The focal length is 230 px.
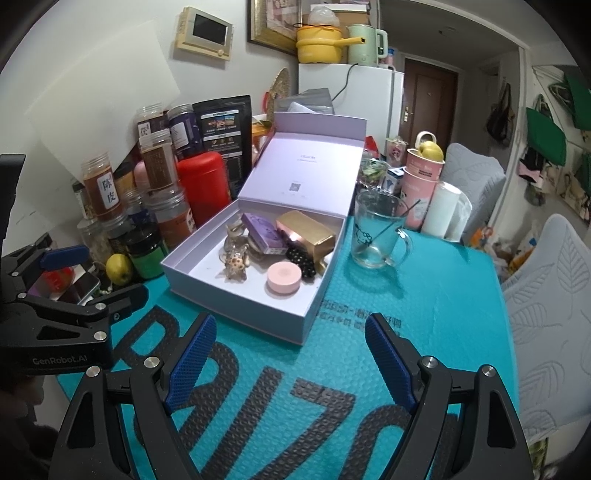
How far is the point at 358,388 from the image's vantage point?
214 mm

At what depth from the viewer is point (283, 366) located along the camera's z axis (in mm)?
239

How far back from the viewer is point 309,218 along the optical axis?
0.38m

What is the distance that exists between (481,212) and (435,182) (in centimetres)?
22.1

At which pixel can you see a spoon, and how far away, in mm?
(386,229), 310 mm

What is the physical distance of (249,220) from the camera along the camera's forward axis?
374mm

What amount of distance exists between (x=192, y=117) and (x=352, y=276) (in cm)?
44.3

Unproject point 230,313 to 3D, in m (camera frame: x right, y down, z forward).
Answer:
(-0.079, 0.080, 0.282)

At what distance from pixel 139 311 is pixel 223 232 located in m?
0.22

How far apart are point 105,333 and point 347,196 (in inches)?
15.84

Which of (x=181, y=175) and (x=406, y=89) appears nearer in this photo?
(x=181, y=175)

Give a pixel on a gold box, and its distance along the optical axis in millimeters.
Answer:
[307,231], 346 millimeters

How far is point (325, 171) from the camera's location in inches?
17.09

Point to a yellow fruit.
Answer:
(119, 268)

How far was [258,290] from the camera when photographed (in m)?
0.33

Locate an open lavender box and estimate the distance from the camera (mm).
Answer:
(236,307), 266 mm

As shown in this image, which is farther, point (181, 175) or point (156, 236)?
point (181, 175)

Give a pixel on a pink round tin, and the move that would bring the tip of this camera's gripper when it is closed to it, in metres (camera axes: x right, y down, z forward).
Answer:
[283,278], offset (-0.011, 0.000, 0.190)

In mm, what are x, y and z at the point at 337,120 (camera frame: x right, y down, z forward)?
(106, -296, 445)

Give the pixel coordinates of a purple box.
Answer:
(263, 230)

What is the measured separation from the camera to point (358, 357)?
0.24m

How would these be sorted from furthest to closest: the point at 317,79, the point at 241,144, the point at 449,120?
the point at 449,120 → the point at 317,79 → the point at 241,144

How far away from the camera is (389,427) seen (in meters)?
0.17
